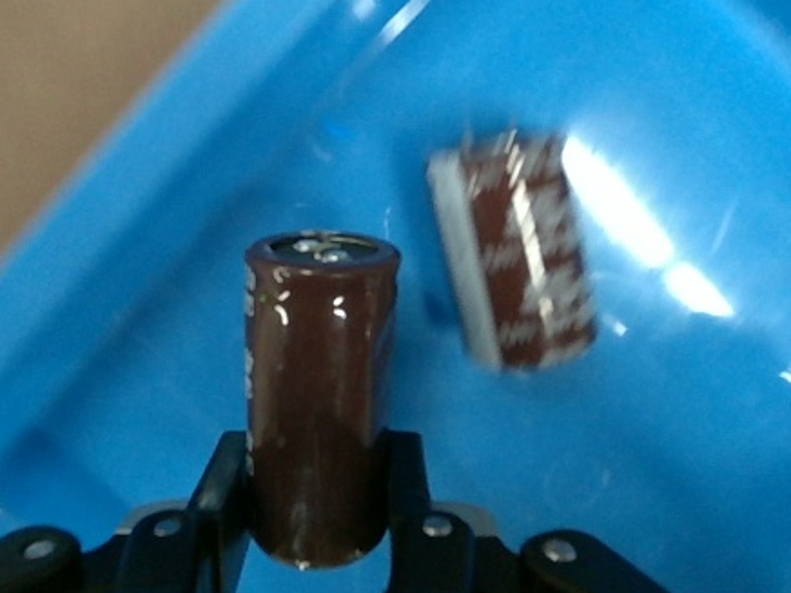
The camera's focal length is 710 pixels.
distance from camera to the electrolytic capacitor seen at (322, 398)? Close to 0.122 m.
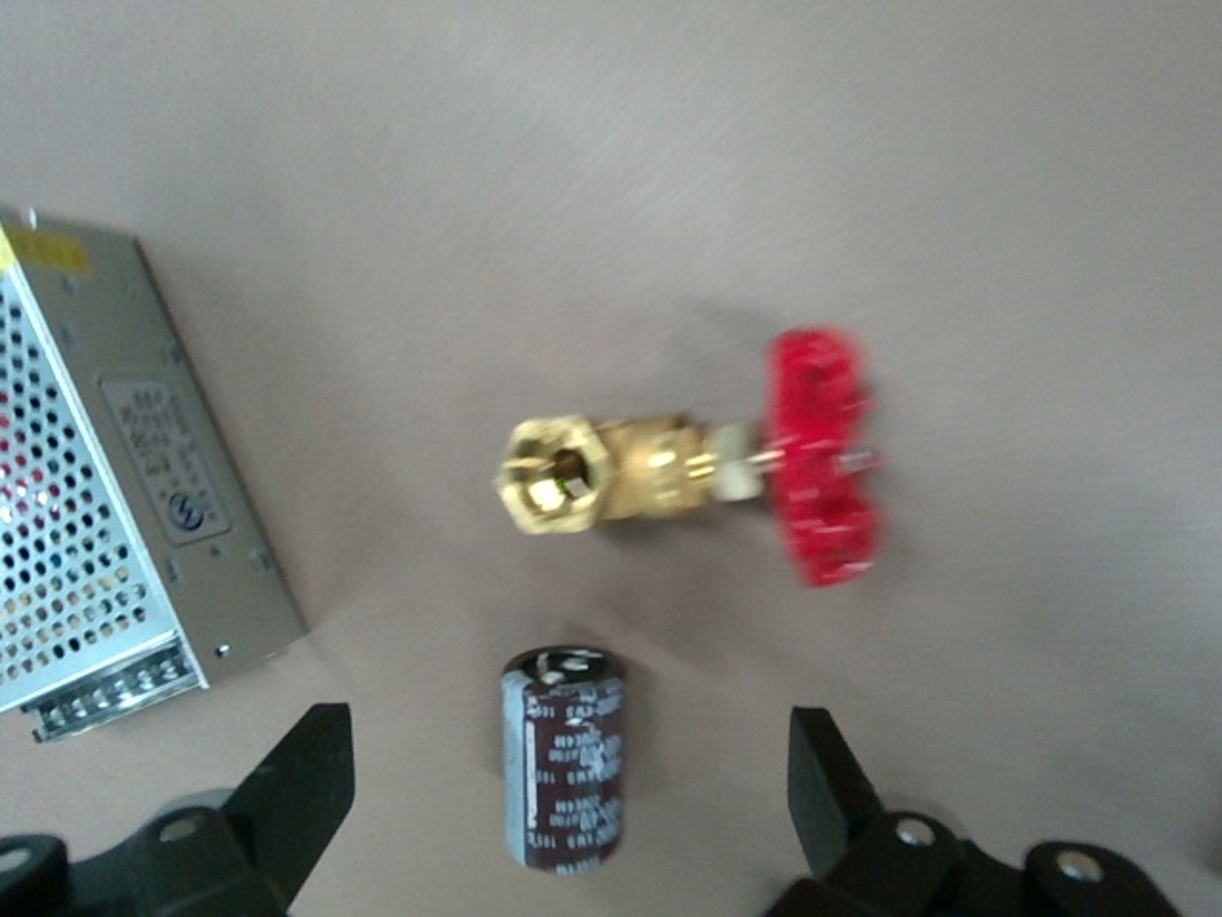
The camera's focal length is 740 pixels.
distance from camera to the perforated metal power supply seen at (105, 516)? Close to 0.183 m.
